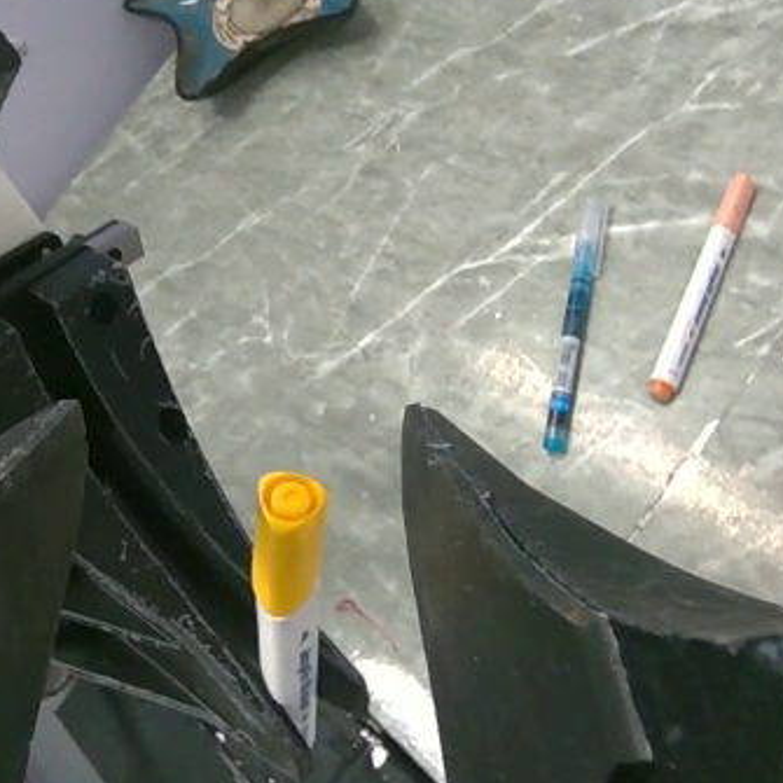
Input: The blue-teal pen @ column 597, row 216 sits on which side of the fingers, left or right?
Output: Right.
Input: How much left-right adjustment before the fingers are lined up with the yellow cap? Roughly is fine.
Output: 9 millimeters right.
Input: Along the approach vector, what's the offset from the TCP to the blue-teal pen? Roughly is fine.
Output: 279 millimeters.
